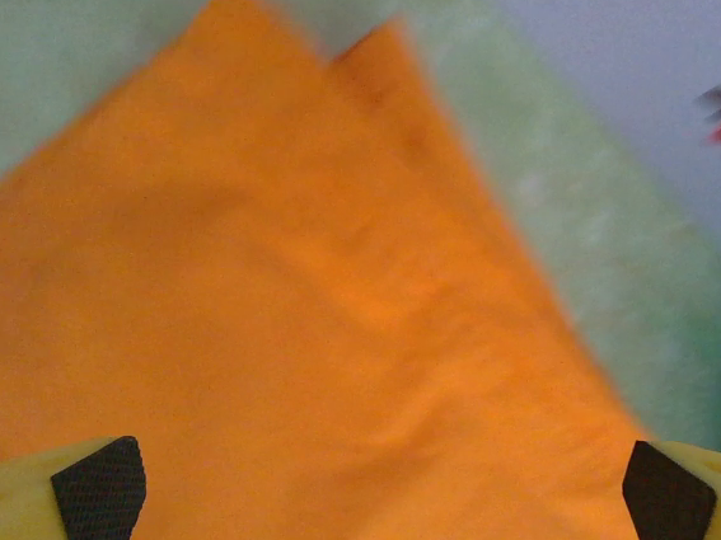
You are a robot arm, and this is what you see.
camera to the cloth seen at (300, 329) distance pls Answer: Around 0.191 metres.
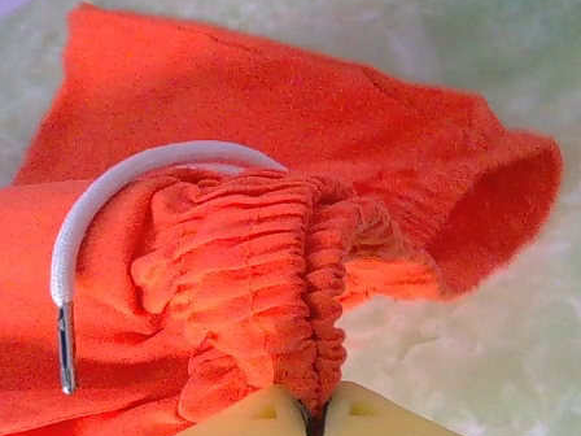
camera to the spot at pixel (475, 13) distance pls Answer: Around 0.343 metres.
